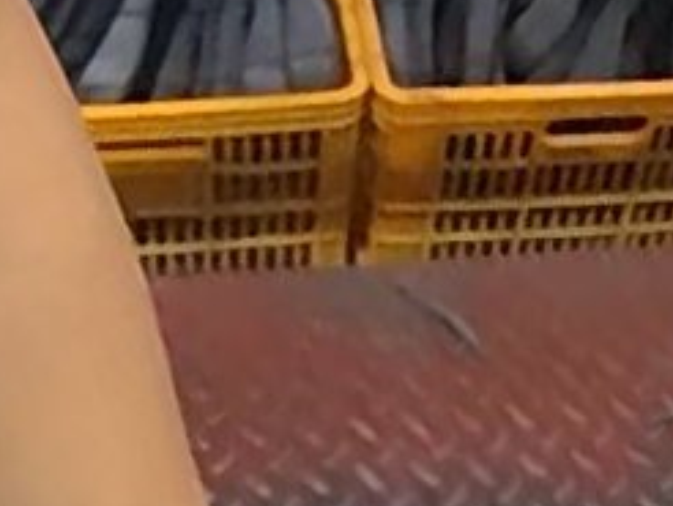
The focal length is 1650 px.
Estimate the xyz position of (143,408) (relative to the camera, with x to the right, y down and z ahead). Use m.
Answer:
(-0.038, 0.031, 0.330)

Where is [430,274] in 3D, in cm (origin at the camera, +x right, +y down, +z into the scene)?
(7.7, 1.8, 135.4)

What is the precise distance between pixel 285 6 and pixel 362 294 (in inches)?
15.17

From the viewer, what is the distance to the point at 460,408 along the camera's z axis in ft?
4.054

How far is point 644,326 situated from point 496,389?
13.9 cm

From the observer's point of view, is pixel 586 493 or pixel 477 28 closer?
pixel 586 493

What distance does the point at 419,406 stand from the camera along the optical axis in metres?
1.239

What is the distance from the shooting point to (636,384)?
1.268 m

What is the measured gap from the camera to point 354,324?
1302mm

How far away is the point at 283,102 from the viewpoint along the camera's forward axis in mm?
1568

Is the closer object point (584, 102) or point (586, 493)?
point (586, 493)

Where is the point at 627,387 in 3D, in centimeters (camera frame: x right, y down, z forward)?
(22.2, 10.2, 126.8)

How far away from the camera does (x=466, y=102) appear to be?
1.570m

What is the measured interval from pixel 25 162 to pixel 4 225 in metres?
0.013

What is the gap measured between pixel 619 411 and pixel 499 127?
437 mm

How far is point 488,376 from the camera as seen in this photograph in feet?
4.128

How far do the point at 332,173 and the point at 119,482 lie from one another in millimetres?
1284

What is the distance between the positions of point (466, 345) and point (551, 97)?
410 mm

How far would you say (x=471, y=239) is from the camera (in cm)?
168.5

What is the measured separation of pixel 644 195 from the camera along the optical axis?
169.5 centimetres
